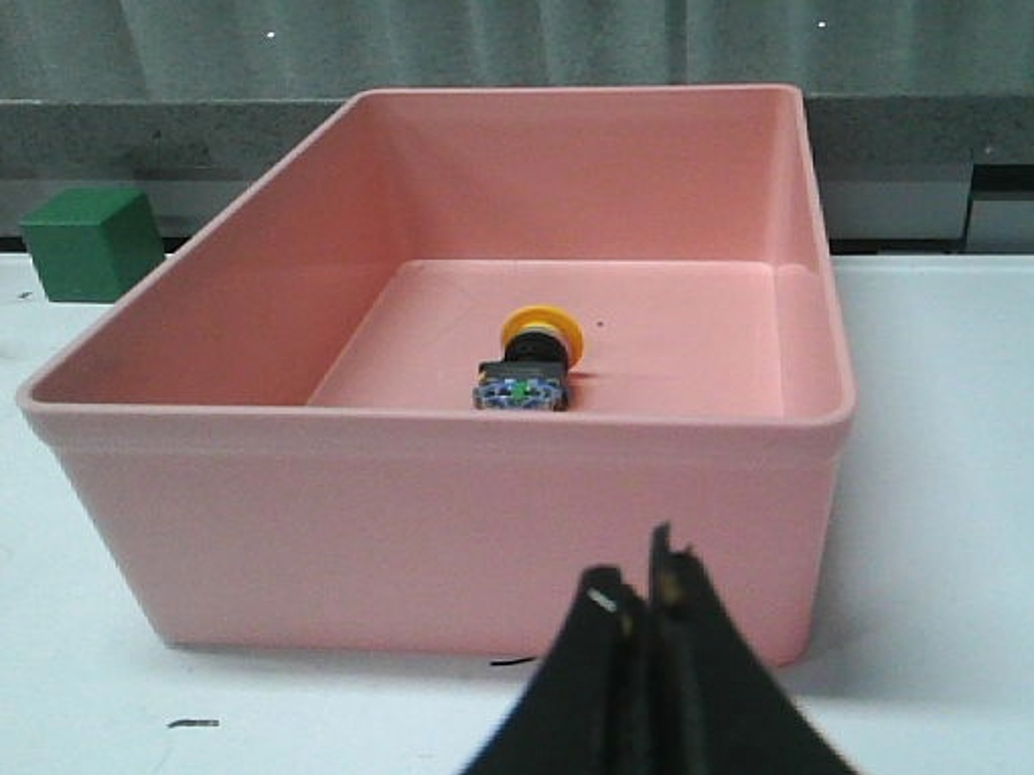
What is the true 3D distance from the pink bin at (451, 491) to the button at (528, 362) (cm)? About 14.7 centimetres
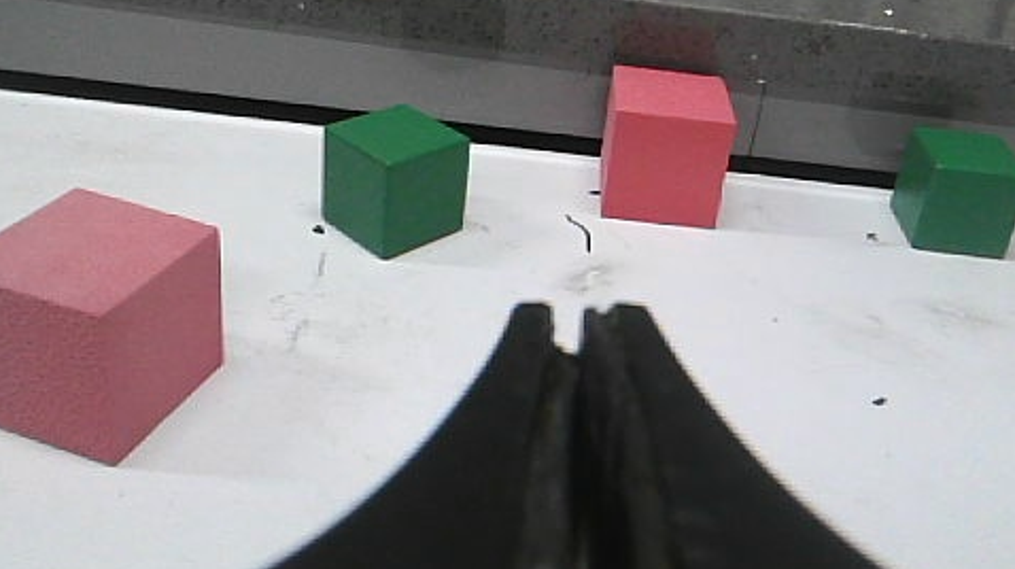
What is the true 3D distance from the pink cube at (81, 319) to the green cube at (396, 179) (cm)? About 15.7 centimetres
